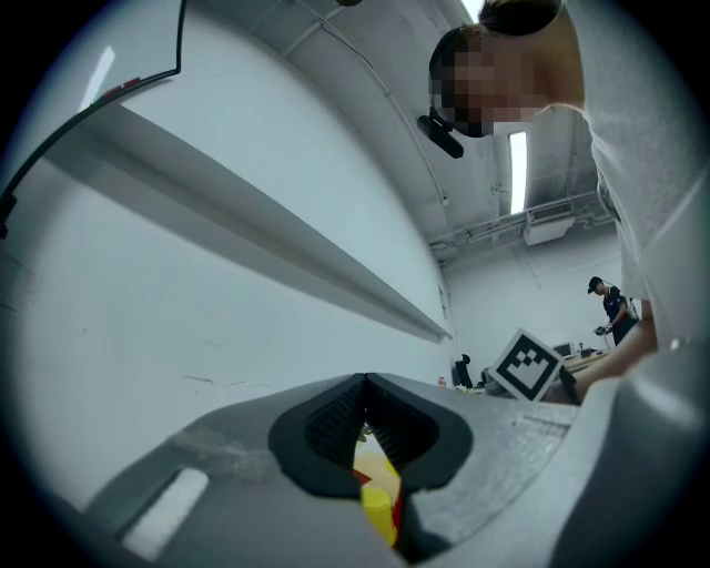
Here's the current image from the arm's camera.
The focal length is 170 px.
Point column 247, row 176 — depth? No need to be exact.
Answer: 35 cm
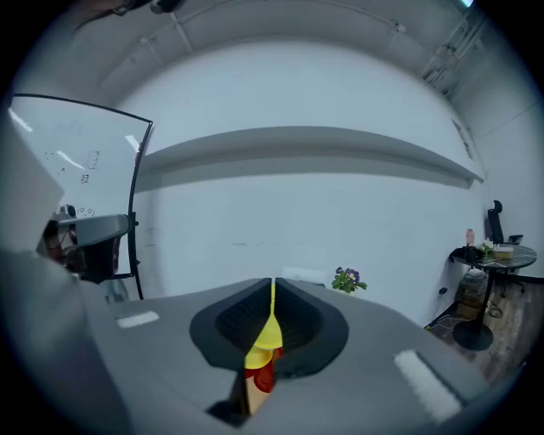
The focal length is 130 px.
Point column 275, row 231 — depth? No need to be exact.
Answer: 60 cm
